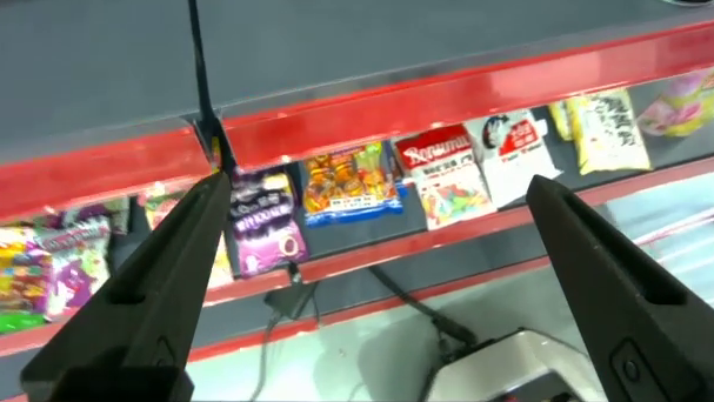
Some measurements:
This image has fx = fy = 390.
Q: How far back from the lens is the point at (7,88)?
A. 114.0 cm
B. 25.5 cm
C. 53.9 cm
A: B
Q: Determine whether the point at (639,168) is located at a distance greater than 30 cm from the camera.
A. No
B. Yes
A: B
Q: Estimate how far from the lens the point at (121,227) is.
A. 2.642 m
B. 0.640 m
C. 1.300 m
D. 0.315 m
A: B
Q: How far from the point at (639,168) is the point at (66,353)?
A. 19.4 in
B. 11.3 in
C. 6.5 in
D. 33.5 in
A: D
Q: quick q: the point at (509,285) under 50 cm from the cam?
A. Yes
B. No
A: B
